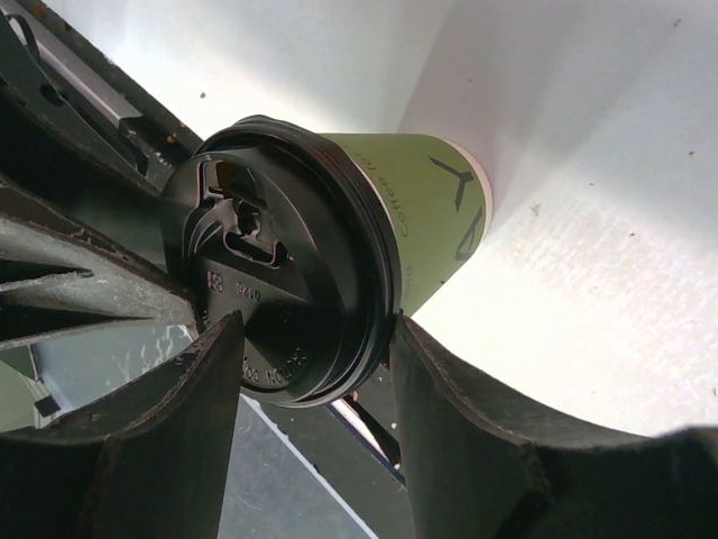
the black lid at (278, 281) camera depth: 130 mm
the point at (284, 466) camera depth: 371 mm
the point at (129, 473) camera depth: 59 mm
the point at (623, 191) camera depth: 188 mm
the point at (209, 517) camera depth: 103 mm
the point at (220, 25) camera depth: 277 mm
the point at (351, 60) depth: 236 mm
